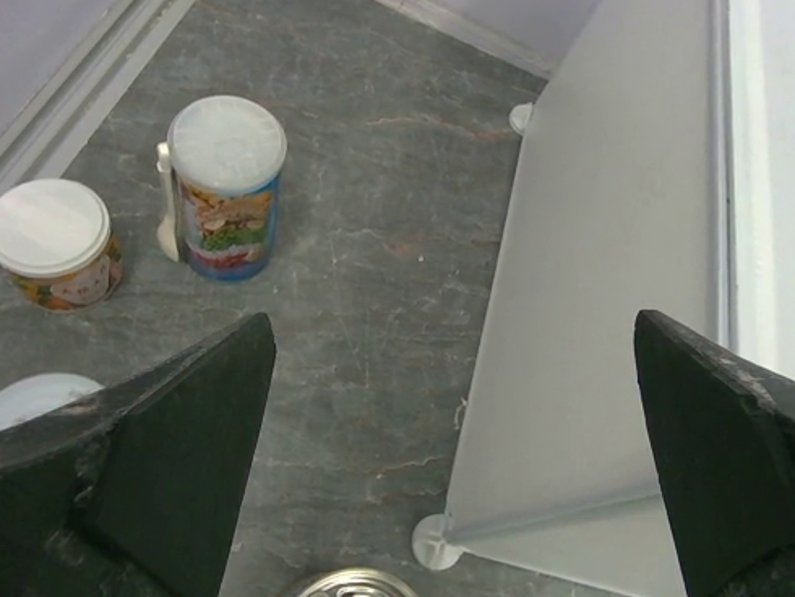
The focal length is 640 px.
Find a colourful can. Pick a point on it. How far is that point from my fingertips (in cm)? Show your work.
Where the fingertips would meet: pixel (450, 325), depth ≈ 14.9 cm
Colourful can: pixel (226, 143), depth ≈ 37.0 cm
Ahead = object depth - fingertip depth = 37.0 - 14.9 = 22.1 cm
Right of the fingertips ≈ -13.5 cm
Down from the fingertips ≈ -7.8 cm
Total distance = √(ahead² + right² + down²) = √(22.1² + (-13.5)² + (-7.8)²) = 27.0 cm
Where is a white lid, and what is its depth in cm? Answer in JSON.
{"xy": [46, 229], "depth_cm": 38.2}
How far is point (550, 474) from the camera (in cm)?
29.8
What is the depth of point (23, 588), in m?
0.068
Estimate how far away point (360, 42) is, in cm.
62.8
